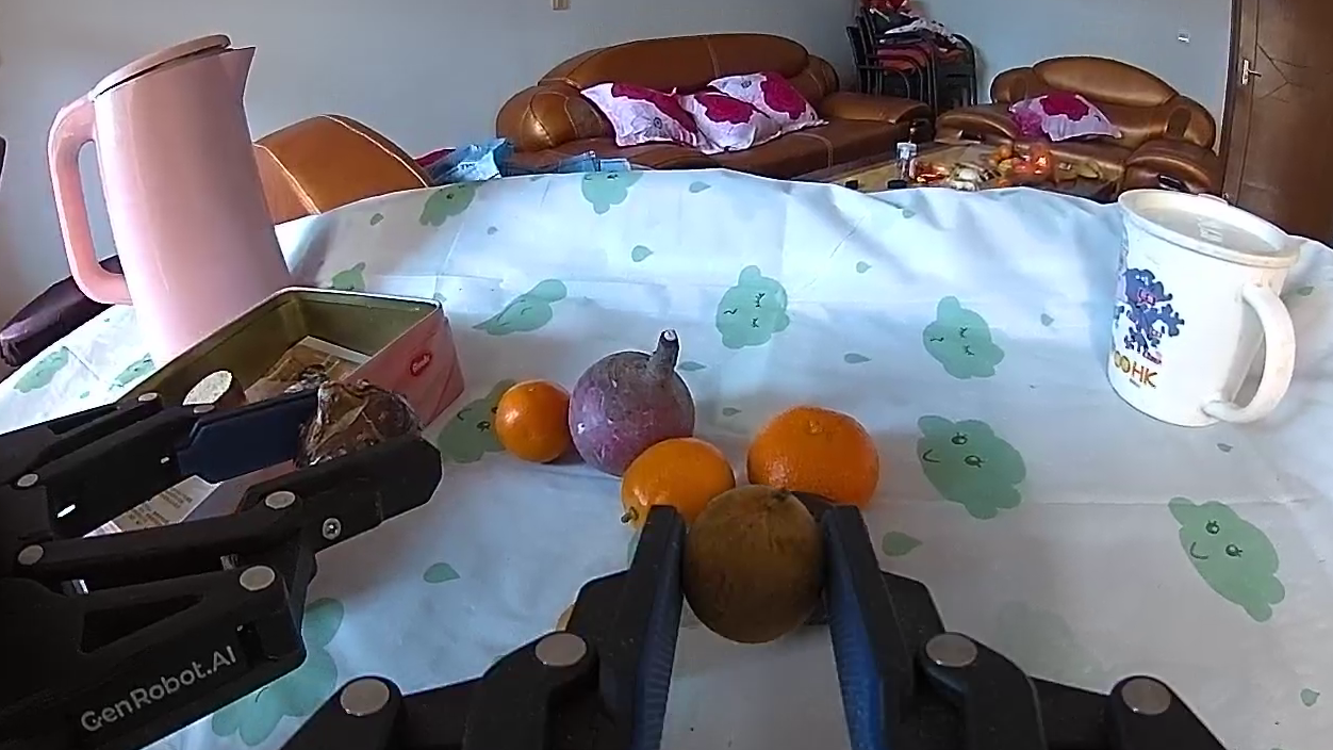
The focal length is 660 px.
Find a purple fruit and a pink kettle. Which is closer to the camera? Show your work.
Purple fruit: pixel (630, 403), depth ≈ 23.8 cm
Pink kettle: pixel (186, 278), depth ≈ 32.6 cm
Comparison: 23.8 < 32.6
Answer: purple fruit
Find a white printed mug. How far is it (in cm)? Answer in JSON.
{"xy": [1204, 268], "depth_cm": 23.1}
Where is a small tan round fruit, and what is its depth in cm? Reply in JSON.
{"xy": [754, 547], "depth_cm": 10.7}
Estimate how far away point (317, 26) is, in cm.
183.9
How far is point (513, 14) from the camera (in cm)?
244.7
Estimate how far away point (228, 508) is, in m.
0.16
